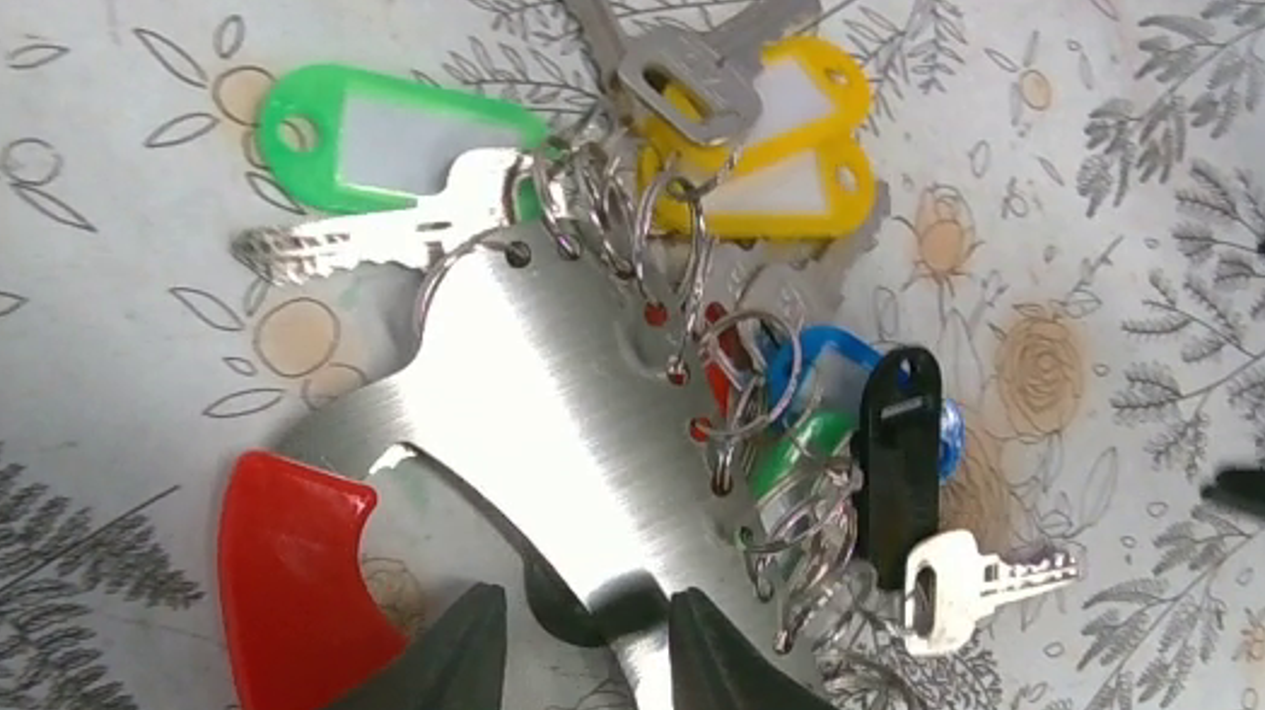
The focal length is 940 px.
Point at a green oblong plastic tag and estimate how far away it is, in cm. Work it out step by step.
Location: (353, 138)
Opposite edges: (383, 209), (412, 79)
Apparent span = √((412 - 383)² + (209 - 79)²) = 133 px
Actual span ≈ 2.2 cm
Distance from the camera = focal length × actual span / apparent span = 940 × 2.2 / 133 = 15.5 cm
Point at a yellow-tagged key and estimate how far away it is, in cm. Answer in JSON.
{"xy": [817, 95], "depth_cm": 17.9}
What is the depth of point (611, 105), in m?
0.163
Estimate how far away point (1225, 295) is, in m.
0.234
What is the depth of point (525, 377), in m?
0.148
